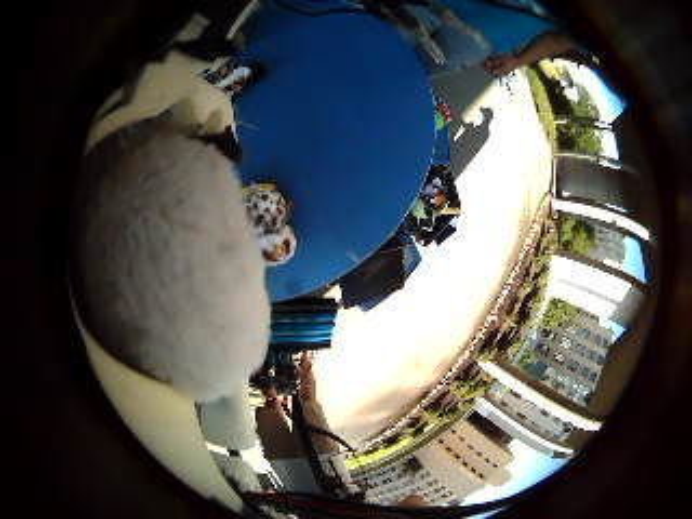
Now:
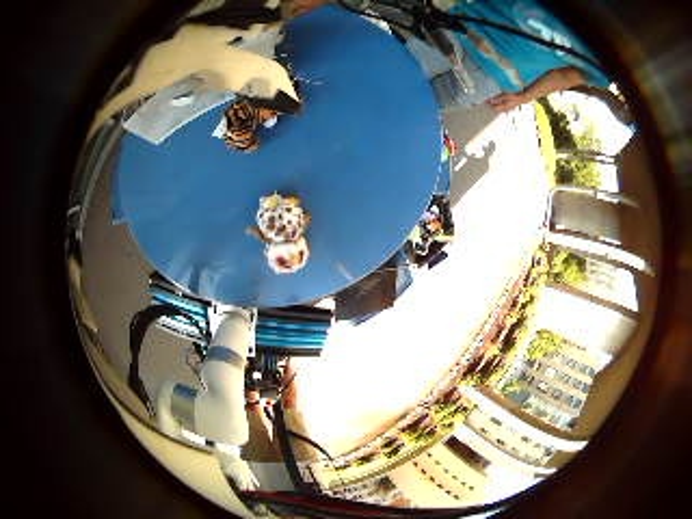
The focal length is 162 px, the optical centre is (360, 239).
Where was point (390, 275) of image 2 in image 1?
[396, 255]
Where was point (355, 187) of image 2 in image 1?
[341, 162]
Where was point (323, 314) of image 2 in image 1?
[326, 304]
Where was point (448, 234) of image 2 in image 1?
[453, 207]
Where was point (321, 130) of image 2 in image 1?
[295, 107]
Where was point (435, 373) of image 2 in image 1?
[452, 349]
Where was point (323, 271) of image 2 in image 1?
[320, 258]
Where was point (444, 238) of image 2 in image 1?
[449, 212]
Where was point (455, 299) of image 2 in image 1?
[466, 273]
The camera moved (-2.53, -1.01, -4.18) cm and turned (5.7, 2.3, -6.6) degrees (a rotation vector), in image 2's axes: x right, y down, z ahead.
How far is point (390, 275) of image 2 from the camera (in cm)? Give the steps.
Same point in image 1: (396, 255)
Lens distortion: small
With the camera's turn undone = (396, 255) rotated by (-5.7, -2.3, 6.6) degrees = (387, 275)
Parallax in x = 387 − 390 = -3 px, too small to triangulate
Depth ≈ 83.7 cm
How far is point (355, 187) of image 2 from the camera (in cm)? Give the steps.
Same point in image 1: (341, 162)
Lens distortion: small
With the camera's turn undone = (341, 162) rotated by (-5.7, -2.3, 6.6) degrees = (343, 179)
Parallax in x = 343 − 355 = -12 px
Pixels from centre = 343 − 360 = -17 px
Depth = (focal length × move right − pixels from centre × move ahead) ÷ parallax = (162 × (-2.53) − (-17) × (-4.18)) ÷ (-12) = (-409.86 − 71.06) ÷ (-12) = -480.92 ÷ (-12) = 40.1 cm
